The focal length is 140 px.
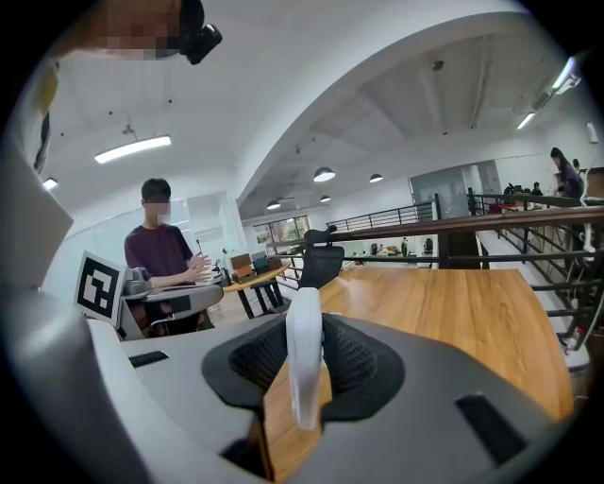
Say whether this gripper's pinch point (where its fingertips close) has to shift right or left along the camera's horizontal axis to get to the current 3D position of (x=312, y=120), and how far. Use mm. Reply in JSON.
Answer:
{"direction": "right", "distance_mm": 80}

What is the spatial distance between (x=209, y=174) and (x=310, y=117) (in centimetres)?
259.6

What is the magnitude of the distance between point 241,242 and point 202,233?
245.0 cm

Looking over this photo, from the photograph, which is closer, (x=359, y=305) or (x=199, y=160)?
(x=359, y=305)

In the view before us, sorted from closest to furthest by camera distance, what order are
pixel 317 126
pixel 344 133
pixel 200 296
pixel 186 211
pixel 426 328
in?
pixel 200 296 < pixel 426 328 < pixel 186 211 < pixel 317 126 < pixel 344 133

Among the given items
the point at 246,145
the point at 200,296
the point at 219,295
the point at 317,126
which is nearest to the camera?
the point at 200,296

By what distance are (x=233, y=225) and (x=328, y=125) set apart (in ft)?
10.77

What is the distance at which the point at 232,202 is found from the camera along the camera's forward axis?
2.91 m

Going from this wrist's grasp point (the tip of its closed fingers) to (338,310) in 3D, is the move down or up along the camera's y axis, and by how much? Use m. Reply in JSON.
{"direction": "down", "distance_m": 0.236}

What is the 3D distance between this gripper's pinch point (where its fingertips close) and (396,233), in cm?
92.4

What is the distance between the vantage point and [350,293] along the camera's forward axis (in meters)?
0.67

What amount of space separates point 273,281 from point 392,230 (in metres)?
1.04

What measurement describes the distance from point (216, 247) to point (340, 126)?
5.33 metres

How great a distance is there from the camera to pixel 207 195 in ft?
8.53

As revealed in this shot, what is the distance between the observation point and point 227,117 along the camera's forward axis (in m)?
1.92

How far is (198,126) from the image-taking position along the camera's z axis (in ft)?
5.96

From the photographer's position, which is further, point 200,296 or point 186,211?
point 186,211

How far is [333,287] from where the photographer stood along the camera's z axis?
0.78 metres

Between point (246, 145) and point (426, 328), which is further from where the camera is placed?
point (246, 145)

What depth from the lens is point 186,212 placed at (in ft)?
7.92

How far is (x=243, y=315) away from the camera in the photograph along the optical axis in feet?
7.59

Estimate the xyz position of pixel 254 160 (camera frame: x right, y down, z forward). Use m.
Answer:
(-0.781, -1.261, 1.953)

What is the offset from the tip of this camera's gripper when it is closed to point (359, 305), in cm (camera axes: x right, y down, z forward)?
(23.4, 21.4, 45.2)

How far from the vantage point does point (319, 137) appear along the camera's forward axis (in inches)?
129.44

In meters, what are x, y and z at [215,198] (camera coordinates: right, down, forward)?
(-2.113, -1.027, 2.984)

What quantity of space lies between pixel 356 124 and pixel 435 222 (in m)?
3.76

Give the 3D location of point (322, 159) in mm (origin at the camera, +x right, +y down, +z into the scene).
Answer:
(580, -2860, 4505)
